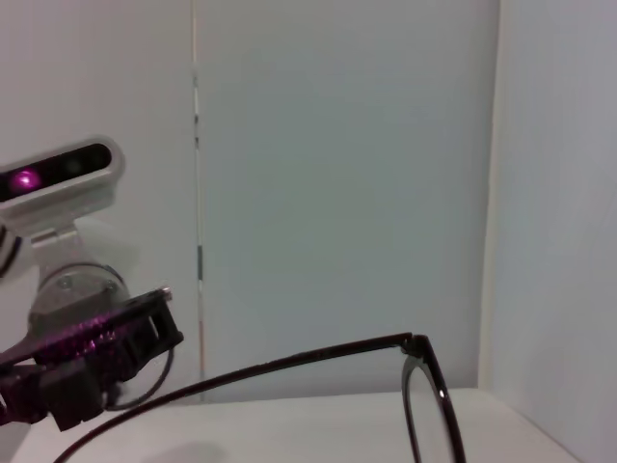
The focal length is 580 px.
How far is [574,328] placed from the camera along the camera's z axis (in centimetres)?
68.9

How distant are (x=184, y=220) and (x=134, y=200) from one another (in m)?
0.065

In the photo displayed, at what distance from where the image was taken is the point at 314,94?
74.1cm

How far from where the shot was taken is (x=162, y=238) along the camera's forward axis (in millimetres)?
739

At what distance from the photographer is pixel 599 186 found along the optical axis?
2.095 ft

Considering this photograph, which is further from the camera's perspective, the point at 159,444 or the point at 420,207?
the point at 420,207

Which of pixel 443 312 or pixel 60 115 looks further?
pixel 443 312

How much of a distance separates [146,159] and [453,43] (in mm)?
421

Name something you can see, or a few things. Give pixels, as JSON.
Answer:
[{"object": "glasses", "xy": [417, 371]}]

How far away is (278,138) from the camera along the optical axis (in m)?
0.743

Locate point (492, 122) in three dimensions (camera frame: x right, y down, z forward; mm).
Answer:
(244, -153, 808)

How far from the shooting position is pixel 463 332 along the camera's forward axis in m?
0.867

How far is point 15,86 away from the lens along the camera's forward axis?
665 mm

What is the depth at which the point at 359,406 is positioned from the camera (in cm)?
79.6

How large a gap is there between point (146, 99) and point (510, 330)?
0.563m

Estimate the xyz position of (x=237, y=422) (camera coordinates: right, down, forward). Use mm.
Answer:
(-97, 237, 734)

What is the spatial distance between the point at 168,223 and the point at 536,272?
47.1cm
